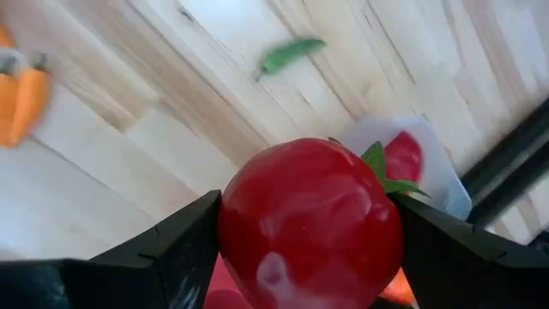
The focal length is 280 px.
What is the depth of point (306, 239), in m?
0.077
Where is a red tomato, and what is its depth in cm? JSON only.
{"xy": [310, 227], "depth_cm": 7.7}
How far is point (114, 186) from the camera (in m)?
0.233
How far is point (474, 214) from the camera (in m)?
0.354
